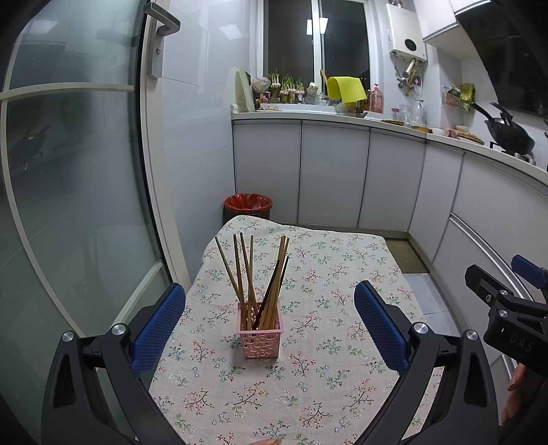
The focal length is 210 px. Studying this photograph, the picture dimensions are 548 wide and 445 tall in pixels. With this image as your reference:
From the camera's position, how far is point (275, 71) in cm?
146.3

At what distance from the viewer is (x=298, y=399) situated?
0.272 metres

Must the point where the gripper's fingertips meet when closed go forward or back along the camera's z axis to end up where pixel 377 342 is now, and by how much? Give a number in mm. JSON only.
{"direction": "back", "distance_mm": 50}

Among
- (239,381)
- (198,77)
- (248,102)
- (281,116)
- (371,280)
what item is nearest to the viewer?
(239,381)

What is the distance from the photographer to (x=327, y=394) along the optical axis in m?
0.276

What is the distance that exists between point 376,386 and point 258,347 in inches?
9.53

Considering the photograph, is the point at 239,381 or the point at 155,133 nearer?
the point at 239,381

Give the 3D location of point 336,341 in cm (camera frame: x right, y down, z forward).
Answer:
(14.0, 24.3, 38.5)

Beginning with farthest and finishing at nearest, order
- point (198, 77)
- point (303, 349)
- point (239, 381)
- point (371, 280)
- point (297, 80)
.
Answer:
1. point (297, 80)
2. point (198, 77)
3. point (371, 280)
4. point (303, 349)
5. point (239, 381)

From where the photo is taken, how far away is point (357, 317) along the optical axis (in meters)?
0.436

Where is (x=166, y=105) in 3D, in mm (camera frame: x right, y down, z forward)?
(-319, -374, 516)

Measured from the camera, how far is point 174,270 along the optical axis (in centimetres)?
46.0

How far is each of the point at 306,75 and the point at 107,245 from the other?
1850 mm

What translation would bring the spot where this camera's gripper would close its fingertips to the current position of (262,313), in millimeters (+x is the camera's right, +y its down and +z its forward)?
(-14, 124, 233)

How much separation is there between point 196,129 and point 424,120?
1643mm

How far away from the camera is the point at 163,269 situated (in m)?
0.424

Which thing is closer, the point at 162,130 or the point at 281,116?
the point at 162,130

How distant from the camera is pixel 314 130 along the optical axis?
42.28 inches

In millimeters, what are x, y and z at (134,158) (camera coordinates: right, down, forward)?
(-249, -124, 314)

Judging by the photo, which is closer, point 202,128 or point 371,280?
point 371,280

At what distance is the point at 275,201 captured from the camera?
1.300 meters

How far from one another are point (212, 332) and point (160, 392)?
7.22 inches

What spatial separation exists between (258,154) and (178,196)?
64.6 cm

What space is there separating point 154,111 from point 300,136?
3.018ft

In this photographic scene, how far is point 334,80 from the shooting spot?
109.4 centimetres

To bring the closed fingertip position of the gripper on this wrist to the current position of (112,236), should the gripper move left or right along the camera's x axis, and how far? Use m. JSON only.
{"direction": "left", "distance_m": 0.264}

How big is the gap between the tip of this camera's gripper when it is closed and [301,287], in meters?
0.437
